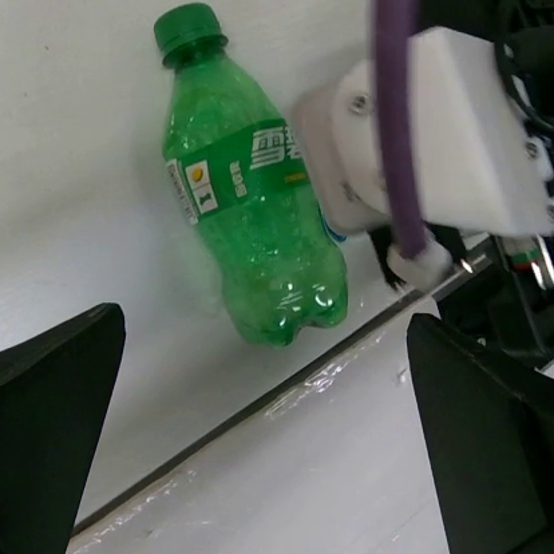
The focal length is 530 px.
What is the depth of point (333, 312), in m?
0.242
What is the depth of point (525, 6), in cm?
19.2
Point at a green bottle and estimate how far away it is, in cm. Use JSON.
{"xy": [237, 173], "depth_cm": 22.4}
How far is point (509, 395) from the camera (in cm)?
8.5
